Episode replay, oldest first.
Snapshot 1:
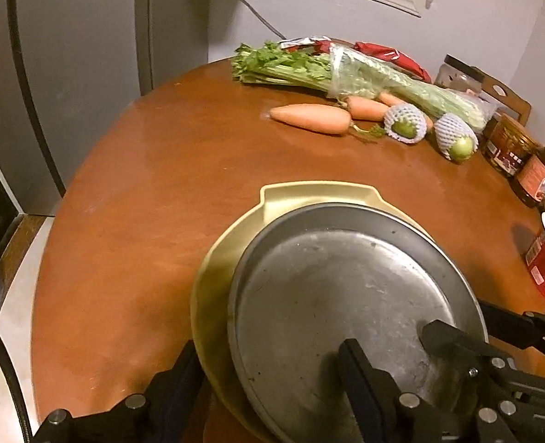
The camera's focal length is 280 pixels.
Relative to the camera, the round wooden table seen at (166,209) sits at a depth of 199 mm.
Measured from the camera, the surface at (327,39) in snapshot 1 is 477 mm away.
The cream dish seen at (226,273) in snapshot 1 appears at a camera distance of 119 mm.
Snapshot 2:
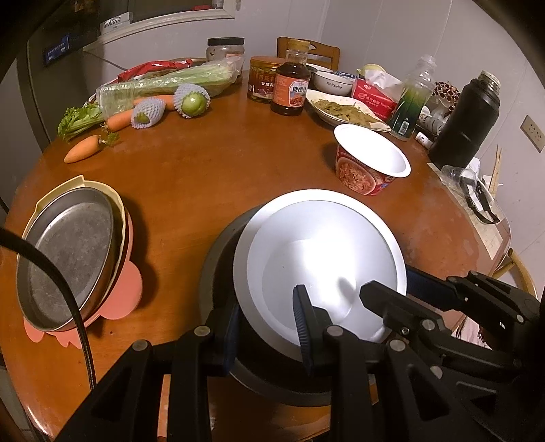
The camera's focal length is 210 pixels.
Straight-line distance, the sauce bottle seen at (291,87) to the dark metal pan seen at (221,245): 310 mm.
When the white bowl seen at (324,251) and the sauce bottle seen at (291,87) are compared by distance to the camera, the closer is the white bowl.
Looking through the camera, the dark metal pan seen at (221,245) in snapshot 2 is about 131 mm away.
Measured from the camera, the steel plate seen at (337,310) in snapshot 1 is 131 mm away.
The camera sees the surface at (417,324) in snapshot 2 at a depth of 77 mm.
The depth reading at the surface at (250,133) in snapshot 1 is 288 mm.
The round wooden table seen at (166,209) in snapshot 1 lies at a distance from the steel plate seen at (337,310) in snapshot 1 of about 140 mm.
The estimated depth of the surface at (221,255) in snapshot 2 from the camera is 127 mm.
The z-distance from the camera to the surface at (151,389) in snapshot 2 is 49 mm.
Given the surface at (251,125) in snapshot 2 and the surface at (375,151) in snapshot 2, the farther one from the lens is the surface at (251,125) in snapshot 2.
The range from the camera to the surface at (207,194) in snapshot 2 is 211 mm.
